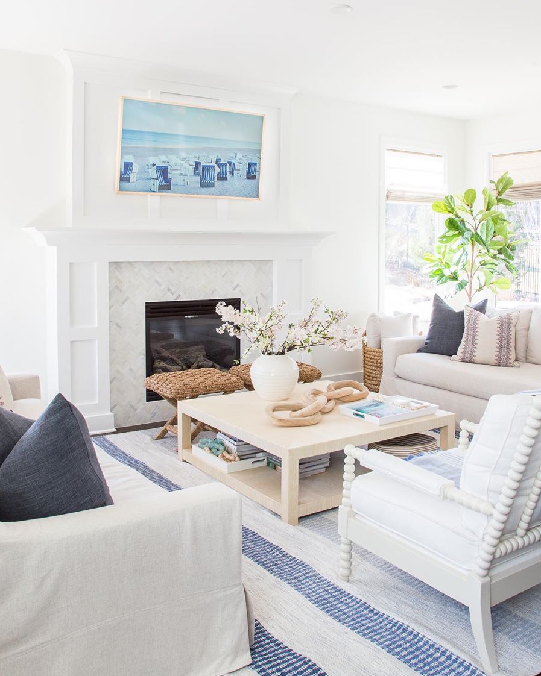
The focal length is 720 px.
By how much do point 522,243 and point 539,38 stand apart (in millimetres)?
2386

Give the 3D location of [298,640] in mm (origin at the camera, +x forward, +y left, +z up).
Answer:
(2330, -93, -997)

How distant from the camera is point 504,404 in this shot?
2.07m

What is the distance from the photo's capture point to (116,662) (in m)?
1.94

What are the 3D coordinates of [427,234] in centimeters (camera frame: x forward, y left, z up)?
(694, -152, 100)

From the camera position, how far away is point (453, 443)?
3.91m

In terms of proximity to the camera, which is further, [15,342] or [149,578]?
[15,342]

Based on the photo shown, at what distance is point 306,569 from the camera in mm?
2867

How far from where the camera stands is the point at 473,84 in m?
5.53

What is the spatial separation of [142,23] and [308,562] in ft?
10.0

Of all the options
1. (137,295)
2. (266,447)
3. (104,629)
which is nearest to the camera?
(104,629)

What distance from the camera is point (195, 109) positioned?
523cm

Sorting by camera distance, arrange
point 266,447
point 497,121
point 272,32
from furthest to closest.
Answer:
1. point 497,121
2. point 272,32
3. point 266,447

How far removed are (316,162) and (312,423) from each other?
10.5 ft

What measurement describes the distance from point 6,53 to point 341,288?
10.4 feet

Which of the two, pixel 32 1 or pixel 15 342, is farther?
pixel 15 342

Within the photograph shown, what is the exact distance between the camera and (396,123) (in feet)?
21.6

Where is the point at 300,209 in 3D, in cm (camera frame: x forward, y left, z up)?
(607, -25, 107)

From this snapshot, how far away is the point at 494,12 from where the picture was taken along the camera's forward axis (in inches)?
154

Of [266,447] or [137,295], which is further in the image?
[137,295]

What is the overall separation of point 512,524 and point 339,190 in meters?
4.52

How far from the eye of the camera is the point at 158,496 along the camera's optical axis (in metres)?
2.11

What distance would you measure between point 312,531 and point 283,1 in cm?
266
